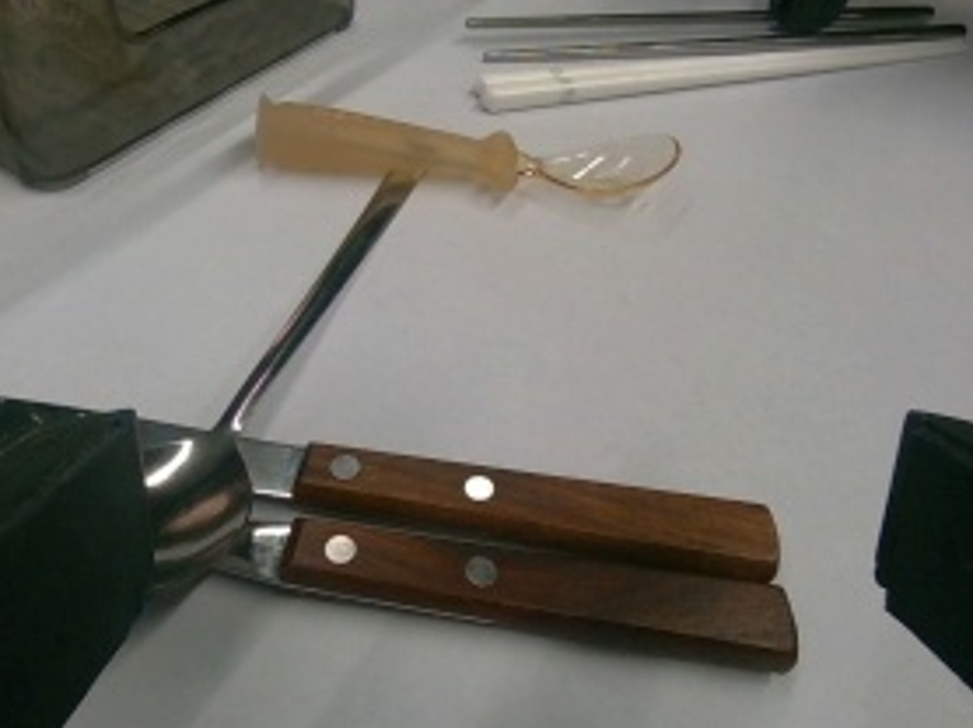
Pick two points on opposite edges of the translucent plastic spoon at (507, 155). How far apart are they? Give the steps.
Actual size ≈ 13.6 cm
Edges: (256, 134), (670, 170)
Apparent size = √((670 - 256)² + (170 - 134)²) = 416 px
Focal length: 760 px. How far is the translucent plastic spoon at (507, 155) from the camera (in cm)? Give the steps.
Depth = focal length × actual size / apparent size = 760 × 13.6 / 416 = 24.8 cm
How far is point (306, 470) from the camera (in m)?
0.153
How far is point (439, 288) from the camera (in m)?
0.207
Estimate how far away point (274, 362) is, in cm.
18.2
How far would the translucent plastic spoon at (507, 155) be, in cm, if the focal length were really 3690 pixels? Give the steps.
Depth = focal length × actual size / apparent size = 3690 × 13.6 / 416 = 120.6 cm
